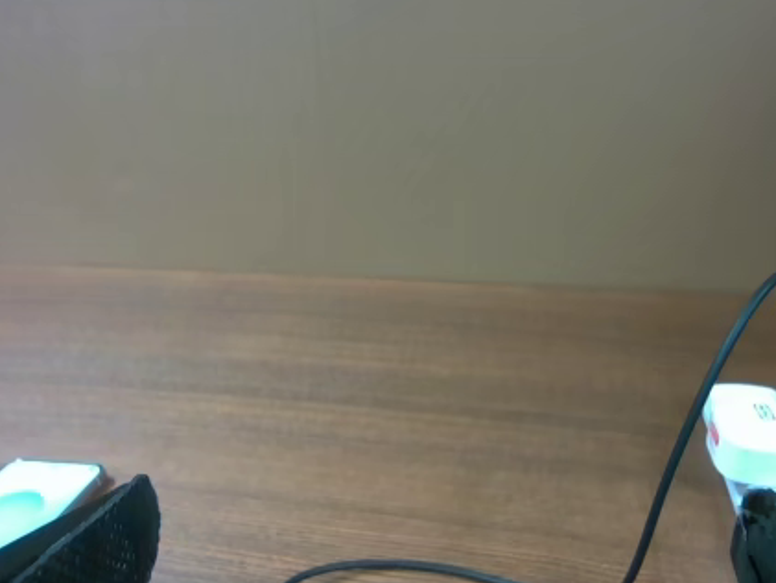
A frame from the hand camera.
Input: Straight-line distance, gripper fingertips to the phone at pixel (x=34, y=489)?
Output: The phone at pixel (x=34, y=489) lies roughly 37.1 cm from the fingertips.
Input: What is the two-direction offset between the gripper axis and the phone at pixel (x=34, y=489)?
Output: To line the gripper up with the phone at pixel (x=34, y=489) in its own frame, it should move 25.1 cm left and 18.3 cm down.
